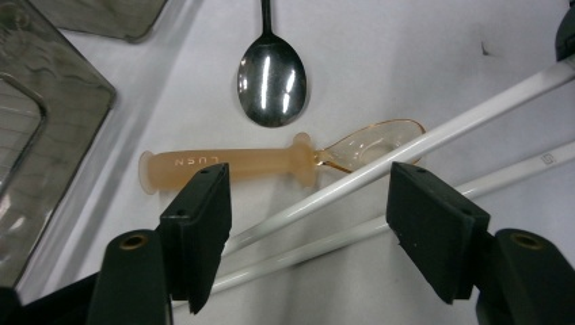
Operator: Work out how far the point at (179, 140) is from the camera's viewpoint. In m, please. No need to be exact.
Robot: 0.16 meters
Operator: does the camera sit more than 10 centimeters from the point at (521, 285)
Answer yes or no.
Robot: no
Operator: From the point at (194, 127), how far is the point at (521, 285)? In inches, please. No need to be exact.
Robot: 6 inches
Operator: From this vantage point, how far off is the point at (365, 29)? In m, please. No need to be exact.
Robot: 0.18 meters
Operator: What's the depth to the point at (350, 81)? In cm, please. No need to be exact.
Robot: 16 centimeters
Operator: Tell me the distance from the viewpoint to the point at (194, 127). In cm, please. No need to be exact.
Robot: 16 centimeters
